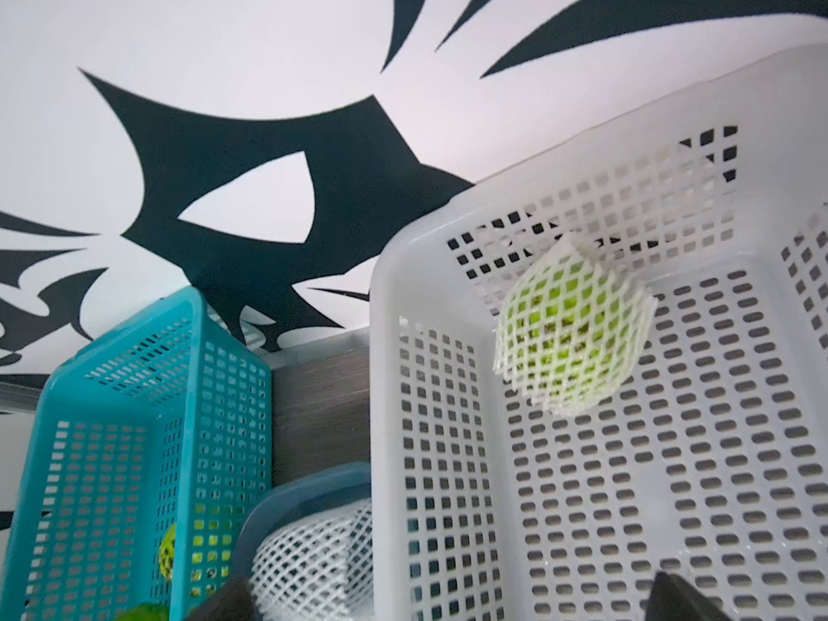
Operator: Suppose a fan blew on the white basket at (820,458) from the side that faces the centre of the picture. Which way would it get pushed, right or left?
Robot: right
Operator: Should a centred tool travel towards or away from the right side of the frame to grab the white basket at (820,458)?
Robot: towards
